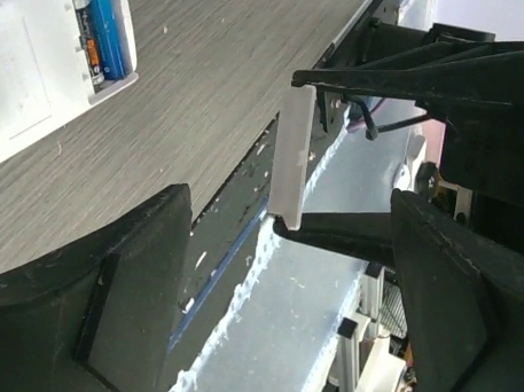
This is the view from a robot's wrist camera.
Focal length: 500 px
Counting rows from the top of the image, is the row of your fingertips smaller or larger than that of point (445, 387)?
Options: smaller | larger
smaller

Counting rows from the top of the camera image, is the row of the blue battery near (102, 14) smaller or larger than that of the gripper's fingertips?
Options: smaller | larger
smaller

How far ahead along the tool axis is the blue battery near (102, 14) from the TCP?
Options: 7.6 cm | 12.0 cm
7.6 cm

